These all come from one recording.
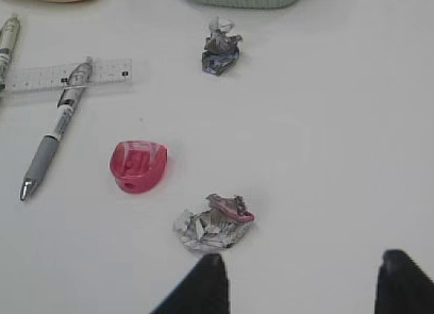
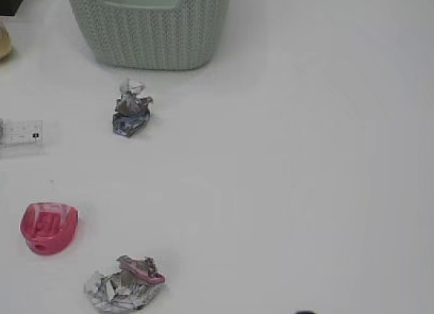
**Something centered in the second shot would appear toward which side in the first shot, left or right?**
right

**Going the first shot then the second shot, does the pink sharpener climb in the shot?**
no

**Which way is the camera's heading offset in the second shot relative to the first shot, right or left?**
right

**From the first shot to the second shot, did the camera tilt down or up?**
up

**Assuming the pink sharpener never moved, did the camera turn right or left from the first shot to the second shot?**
right

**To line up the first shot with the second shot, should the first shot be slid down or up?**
down

